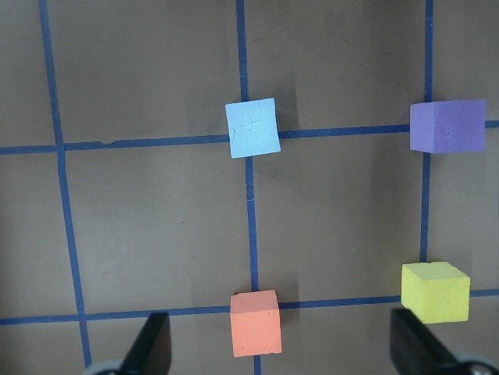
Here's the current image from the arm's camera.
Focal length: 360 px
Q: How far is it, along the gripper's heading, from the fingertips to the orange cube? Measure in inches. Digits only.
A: 11.1
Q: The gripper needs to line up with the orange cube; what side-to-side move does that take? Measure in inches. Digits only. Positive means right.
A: -0.3
